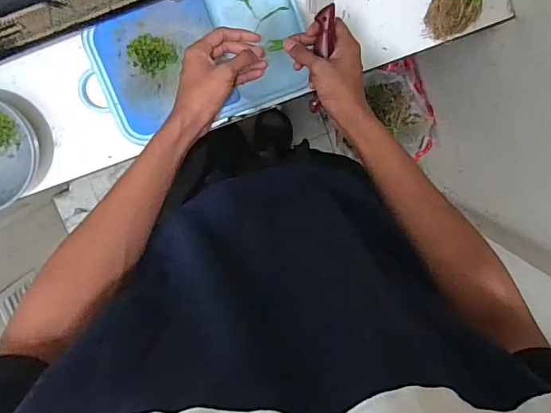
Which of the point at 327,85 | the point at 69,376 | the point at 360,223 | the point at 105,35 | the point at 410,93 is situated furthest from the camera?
the point at 410,93

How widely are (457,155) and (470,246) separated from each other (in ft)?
2.389

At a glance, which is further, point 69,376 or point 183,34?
point 183,34

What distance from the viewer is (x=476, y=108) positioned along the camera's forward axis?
876 millimetres

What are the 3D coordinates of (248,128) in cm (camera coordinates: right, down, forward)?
(-8.3, -25.0, 139.9)

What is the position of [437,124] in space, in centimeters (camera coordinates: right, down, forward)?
(42.6, -21.9, 113.9)

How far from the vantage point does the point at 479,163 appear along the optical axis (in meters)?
0.970

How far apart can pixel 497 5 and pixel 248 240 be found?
1.851 ft

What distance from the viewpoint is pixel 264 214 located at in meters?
0.412

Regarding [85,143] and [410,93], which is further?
[410,93]

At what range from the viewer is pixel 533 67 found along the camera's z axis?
0.654m

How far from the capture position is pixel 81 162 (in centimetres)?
68.8

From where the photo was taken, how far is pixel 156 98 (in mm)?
645

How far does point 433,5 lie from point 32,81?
0.600 m

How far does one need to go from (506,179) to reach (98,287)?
2.538 ft

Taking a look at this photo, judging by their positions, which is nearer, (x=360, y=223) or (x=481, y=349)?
(x=481, y=349)

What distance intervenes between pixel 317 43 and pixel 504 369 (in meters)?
0.396

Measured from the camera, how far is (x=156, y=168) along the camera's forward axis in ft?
1.526

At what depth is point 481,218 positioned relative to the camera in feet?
3.467

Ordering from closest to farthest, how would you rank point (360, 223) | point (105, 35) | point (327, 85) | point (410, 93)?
point (360, 223)
point (327, 85)
point (105, 35)
point (410, 93)

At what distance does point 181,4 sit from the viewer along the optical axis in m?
0.612

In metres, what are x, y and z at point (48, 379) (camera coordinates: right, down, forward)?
(-0.132, 0.098, 0.291)

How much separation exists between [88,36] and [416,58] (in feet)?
2.609
